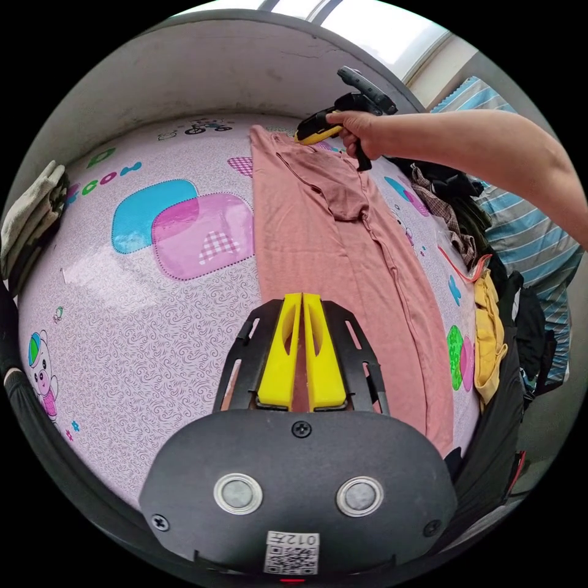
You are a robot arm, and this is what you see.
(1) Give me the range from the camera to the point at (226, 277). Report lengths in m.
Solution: About 0.156 metres from the camera.
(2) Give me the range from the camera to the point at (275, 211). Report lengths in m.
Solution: About 0.198 metres from the camera.
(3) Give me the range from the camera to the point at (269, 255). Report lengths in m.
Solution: About 0.173 metres from the camera.
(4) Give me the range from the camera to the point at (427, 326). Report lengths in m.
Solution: About 0.220 metres from the camera.
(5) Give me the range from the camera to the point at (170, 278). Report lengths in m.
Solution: About 0.136 metres from the camera.
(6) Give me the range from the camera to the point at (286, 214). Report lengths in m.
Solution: About 0.201 metres from the camera.
